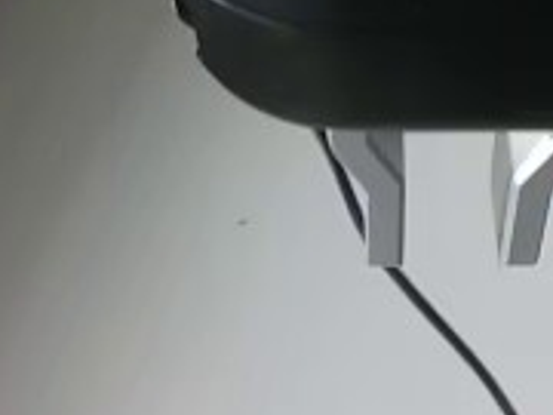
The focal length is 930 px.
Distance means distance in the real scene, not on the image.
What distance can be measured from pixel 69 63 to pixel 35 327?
69.4 cm

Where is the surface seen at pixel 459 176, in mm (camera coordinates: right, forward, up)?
(254, 1279, 43)

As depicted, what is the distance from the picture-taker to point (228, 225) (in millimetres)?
1507

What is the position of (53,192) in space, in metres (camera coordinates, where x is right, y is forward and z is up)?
(-0.420, 1.838, 0.029)

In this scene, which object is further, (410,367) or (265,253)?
(265,253)

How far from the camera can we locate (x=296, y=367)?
1.267m

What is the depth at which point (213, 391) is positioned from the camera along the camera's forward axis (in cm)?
132.7

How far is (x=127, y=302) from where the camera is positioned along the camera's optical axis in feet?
5.046

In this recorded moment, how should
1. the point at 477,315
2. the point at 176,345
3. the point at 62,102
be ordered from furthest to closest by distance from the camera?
the point at 62,102 > the point at 176,345 > the point at 477,315

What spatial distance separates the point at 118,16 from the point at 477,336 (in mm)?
1274

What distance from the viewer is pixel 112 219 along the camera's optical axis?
5.543ft

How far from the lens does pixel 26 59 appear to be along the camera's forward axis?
7.246 feet

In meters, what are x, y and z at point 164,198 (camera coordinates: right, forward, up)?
(-0.192, 1.643, 0.016)

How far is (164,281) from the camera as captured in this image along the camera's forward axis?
59.84 inches

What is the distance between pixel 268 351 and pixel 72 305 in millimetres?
446

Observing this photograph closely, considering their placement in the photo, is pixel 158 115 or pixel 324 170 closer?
pixel 324 170

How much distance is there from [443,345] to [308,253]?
29.7 centimetres

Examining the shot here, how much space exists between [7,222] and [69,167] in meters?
0.157

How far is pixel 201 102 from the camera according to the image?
5.735 ft

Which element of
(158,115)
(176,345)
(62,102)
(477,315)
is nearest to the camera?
(477,315)

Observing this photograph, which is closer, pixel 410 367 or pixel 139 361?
pixel 410 367

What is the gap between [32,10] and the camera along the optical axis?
7.638 feet

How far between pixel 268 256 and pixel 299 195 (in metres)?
0.112
